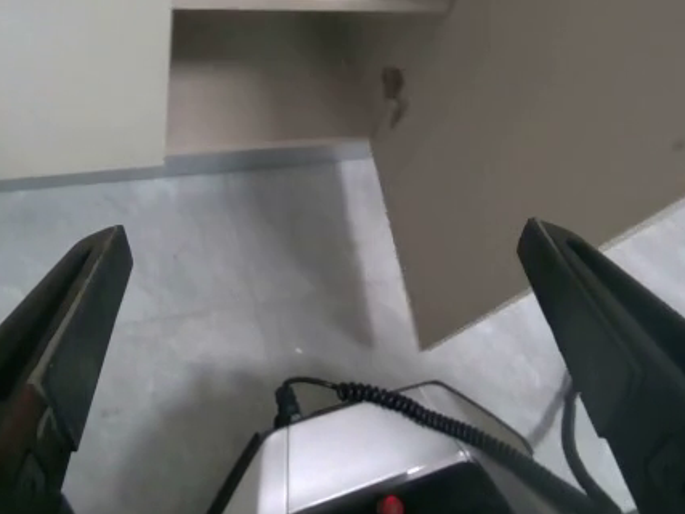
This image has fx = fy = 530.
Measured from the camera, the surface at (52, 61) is 55.4 cm away.
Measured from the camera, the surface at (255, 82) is 88.4 cm away.
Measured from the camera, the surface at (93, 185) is 86.0 cm away.
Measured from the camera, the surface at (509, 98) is 67.5 cm away.
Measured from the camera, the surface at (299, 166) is 102.3 cm away.
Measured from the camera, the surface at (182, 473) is 72.8 cm away.
